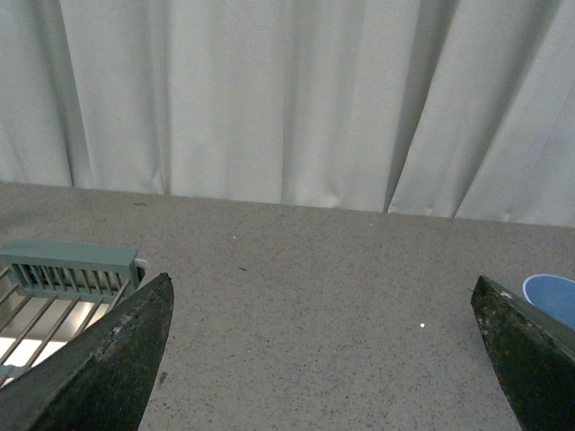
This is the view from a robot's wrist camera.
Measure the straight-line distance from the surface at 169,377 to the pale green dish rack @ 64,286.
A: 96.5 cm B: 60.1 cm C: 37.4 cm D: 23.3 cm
D
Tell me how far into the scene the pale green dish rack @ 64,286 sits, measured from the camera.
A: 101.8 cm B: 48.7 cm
B
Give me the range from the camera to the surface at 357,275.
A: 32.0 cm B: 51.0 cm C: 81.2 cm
B
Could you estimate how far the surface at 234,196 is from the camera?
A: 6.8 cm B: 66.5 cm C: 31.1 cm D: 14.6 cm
B
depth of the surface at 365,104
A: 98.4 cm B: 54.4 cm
B
